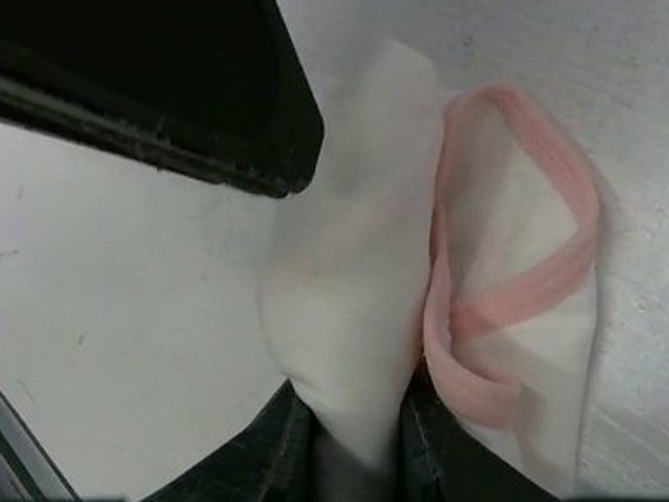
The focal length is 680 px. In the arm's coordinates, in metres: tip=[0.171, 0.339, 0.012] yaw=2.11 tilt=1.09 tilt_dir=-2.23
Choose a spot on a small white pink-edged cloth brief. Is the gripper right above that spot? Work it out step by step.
Small white pink-edged cloth brief: at (438, 237)
Where the gripper would land: (378, 378)
Gap right in the picture ≈ 0.022 m
Gap up in the picture ≈ 0.030 m
Picture right, in the arm's axes = (cos(yaw), sin(yaw)) = (cos(2.11), sin(2.11)) = (-0.513, 0.858)
Picture up, in the arm's axes = (-sin(yaw), cos(yaw)) = (-0.858, -0.513)
Move = gap right · picture right + gap up · picture up = 0.022 · (-0.513, 0.858) + 0.030 · (-0.858, -0.513) = (-0.037, 0.003) m
New position = tip + move = (0.171, 0.339) + (-0.037, 0.003) = (0.134, 0.342) m
Distance to move = √((-0.037)² + 0.003²) = 0.037 m
Lined up (within 0.02 m)? 0.037 ≥ 0.02, so no
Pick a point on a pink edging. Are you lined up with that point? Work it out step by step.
Pink edging: at (485, 399)
Where the gripper would land: (378, 378)
Gap right in the picture ≈ 0.033 m
Gap up in the picture ≈ -0.003 m
Picture right, in the arm's axes = (cos(yaw), sin(yaw)) = (cos(2.11), sin(2.11)) = (-0.513, 0.858)
Picture up, in the arm's axes = (-sin(yaw), cos(yaw)) = (-0.858, -0.513)
Move = gap right · picture right + gap up · picture up = 0.033 · (-0.513, 0.858) + (-0.003) · (-0.858, -0.513) = (-0.014, 0.030) m
New position = tip + move = (0.171, 0.339) + (-0.014, 0.030) = (0.157, 0.369) m
Distance to move = √((-0.014)² + 0.030²) = 0.033 m
Lined up (within 0.02 m)? 0.033 ≥ 0.02, so no
